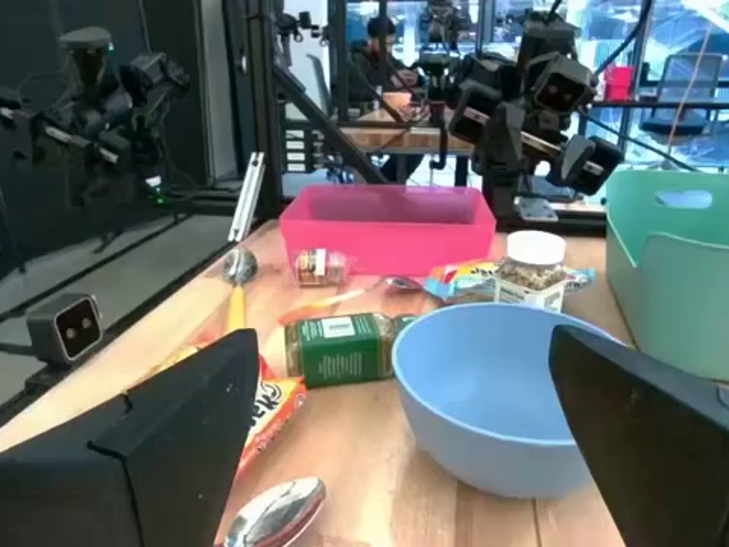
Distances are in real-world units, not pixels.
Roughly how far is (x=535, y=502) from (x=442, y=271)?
26.1 centimetres

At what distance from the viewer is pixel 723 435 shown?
0.205 feet

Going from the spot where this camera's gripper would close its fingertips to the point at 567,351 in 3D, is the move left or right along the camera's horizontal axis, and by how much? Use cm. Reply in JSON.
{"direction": "right", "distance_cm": 3.0}

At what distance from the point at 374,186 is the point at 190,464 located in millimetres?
665

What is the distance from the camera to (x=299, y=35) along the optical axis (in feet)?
6.593

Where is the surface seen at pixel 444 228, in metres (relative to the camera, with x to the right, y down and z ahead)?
(0.088, -0.049, 0.546)

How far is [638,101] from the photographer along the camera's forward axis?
4.227 meters

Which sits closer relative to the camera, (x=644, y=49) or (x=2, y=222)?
(x=2, y=222)

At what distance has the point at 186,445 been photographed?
0.072 metres

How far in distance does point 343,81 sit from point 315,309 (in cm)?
165.2

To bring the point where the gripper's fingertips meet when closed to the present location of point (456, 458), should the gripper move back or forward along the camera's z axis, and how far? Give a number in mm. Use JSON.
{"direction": "forward", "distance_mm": 153}

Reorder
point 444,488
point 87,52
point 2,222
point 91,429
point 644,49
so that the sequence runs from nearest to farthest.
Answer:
1. point 91,429
2. point 444,488
3. point 87,52
4. point 2,222
5. point 644,49

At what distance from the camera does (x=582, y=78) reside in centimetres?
51.3

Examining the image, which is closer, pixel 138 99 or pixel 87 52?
pixel 87 52

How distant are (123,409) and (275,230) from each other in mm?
696

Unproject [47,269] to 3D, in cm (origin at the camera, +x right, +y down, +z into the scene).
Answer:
(-175.8, -2.1, 275.0)

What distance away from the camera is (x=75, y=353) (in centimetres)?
41.1

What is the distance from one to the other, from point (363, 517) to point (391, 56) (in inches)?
128.05

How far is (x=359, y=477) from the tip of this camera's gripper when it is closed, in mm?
227

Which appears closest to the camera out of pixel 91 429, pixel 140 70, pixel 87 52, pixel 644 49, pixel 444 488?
pixel 91 429

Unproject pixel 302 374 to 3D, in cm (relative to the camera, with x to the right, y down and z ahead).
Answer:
(-4.7, 7.8, 38.3)

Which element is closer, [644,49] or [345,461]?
[345,461]

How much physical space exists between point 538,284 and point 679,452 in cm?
31.9

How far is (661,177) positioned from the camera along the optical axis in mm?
576

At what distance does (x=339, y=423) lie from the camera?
0.354 m

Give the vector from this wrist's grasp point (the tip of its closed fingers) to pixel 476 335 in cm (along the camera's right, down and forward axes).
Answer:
(7.1, 2.7, 25.7)

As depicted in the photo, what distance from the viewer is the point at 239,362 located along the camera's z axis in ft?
0.302
